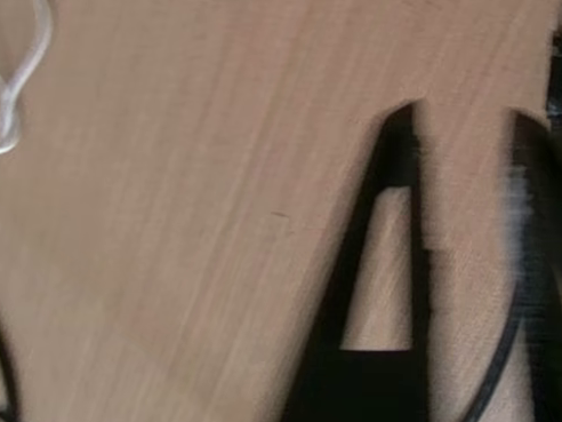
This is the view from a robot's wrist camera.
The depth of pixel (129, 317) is 14.5 in.
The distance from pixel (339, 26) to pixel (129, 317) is 7.0 in.
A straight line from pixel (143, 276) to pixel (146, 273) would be 0.1 in long.
